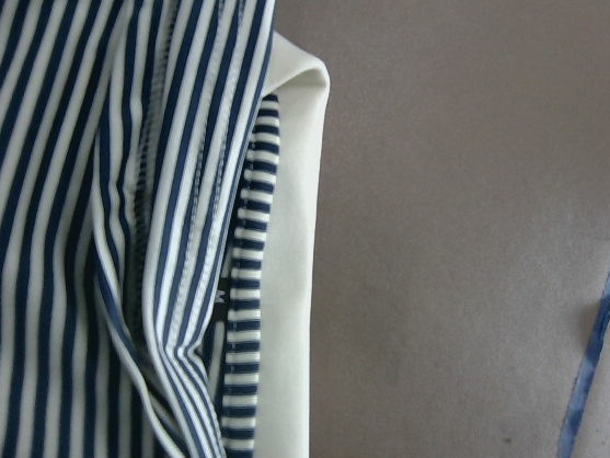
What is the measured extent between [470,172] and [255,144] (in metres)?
0.11

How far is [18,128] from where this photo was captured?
0.478ft

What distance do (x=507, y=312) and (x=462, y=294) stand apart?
0.03 m

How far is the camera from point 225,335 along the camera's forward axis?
6.42 inches

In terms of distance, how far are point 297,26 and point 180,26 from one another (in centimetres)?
6.2

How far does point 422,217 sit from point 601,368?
12.9 cm

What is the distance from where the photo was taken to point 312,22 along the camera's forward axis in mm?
202

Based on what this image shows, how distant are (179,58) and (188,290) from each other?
0.07 meters

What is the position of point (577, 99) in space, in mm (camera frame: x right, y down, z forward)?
(145, -69, 264)

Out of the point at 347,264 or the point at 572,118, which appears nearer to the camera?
the point at 347,264

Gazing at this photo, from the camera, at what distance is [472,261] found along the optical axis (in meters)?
0.22

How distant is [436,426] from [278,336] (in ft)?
0.28

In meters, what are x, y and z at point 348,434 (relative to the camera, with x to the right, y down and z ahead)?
(0.017, 0.077, 0.191)

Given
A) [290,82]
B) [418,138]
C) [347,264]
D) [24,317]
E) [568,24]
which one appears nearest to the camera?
[24,317]

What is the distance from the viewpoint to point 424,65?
224mm

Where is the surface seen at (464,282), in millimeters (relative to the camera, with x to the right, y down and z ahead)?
(70, 23, 221)

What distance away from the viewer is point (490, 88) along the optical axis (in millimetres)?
239

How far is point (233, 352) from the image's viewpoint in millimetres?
162

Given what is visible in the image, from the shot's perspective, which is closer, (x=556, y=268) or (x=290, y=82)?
(x=290, y=82)

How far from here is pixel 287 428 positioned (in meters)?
0.17

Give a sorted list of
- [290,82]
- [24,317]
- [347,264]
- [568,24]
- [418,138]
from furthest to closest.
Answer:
[568,24] > [418,138] > [347,264] > [290,82] > [24,317]

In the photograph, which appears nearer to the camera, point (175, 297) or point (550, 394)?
point (175, 297)

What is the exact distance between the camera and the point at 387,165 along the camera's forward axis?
210mm
